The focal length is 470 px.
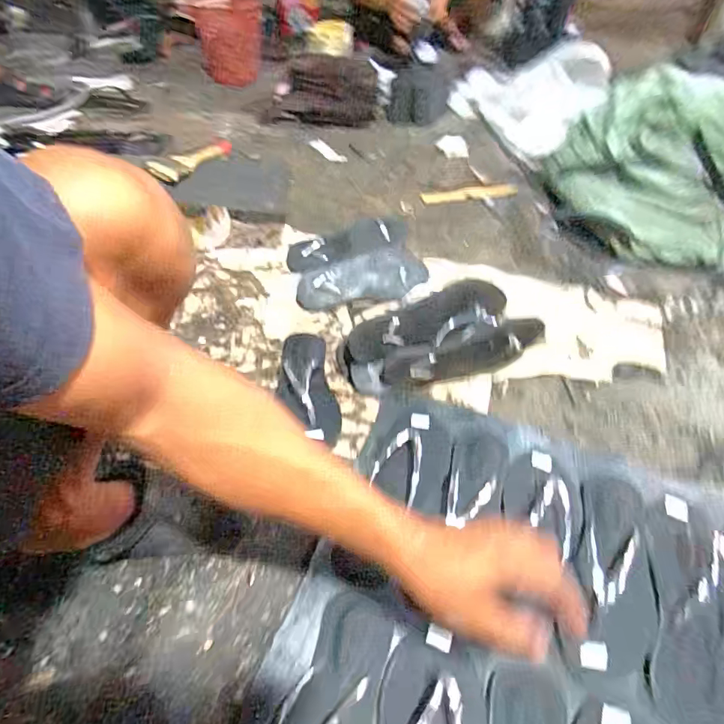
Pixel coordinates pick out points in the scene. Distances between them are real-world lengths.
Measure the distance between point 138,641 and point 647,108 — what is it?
138.1cm

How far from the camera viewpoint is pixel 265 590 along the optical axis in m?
0.52

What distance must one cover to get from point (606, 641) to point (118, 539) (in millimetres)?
519

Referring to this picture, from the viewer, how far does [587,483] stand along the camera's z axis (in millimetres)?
608

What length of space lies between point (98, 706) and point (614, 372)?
31.85 inches

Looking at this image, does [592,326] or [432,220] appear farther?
[432,220]

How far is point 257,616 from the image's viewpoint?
1.658ft

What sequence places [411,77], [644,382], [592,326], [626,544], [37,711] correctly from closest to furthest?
[37,711]
[626,544]
[644,382]
[592,326]
[411,77]

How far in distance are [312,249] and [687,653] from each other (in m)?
0.80

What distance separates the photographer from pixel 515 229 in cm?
105.1

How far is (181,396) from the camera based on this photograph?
0.29 metres

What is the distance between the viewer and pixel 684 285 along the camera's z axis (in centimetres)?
94.1

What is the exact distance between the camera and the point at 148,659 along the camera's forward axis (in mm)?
479

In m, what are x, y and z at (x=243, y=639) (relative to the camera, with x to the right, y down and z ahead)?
(-0.123, 0.290, 0.490)

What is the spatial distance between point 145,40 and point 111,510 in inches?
83.51

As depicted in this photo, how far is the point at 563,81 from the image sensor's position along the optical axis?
55.50 inches

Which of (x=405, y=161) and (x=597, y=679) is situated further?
(x=405, y=161)

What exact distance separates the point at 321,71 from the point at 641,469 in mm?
1573

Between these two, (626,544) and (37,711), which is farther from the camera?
(626,544)

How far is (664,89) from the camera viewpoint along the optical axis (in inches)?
43.27

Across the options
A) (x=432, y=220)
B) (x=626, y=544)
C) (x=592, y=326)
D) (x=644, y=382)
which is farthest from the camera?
(x=432, y=220)

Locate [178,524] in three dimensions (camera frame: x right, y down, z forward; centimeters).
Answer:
(-20.5, 18.1, 52.4)

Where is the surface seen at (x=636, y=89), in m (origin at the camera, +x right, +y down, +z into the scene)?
(0.682, -0.677, 1.165)
